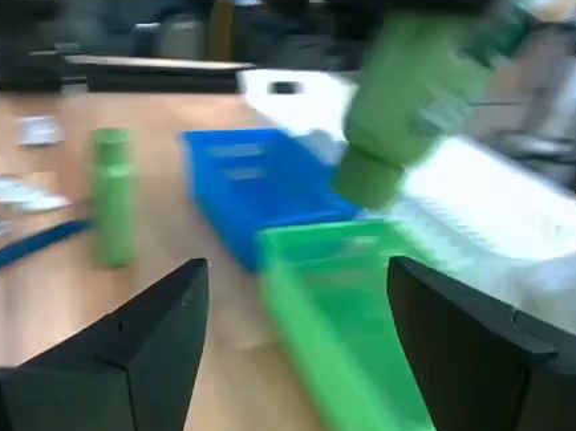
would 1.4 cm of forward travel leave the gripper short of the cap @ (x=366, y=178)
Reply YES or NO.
YES
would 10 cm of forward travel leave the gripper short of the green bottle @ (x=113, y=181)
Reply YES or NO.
YES
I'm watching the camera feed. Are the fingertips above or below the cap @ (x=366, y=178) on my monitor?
below
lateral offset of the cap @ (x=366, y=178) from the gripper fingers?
2.1 cm to the right
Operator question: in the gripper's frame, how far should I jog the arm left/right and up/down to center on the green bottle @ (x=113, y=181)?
10.8 cm to the left, 3.0 cm down
